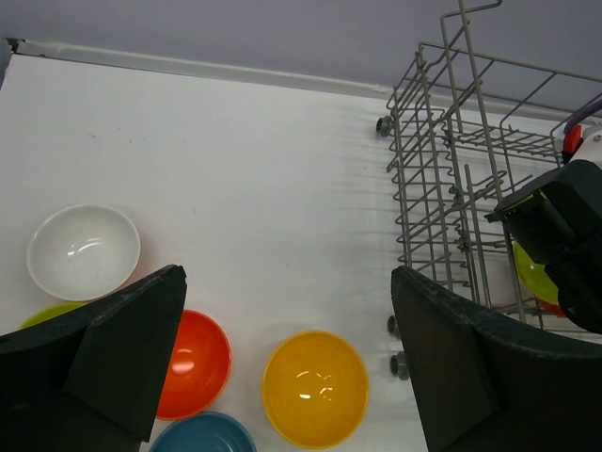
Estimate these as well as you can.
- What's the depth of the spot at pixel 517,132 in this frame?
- 0.655 m
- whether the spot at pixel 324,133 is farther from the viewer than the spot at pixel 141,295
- Yes
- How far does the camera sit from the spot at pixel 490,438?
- 0.076 m
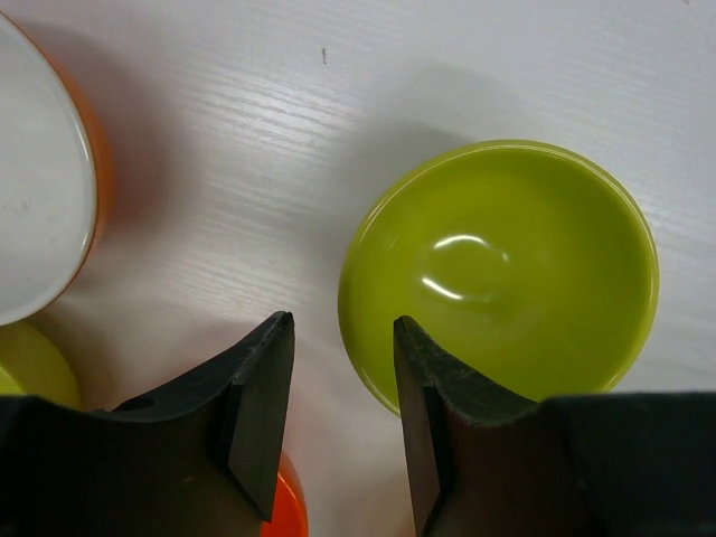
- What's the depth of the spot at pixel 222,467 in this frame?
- 0.075 m
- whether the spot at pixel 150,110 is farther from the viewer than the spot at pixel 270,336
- Yes
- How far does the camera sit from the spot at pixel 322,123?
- 0.190 m
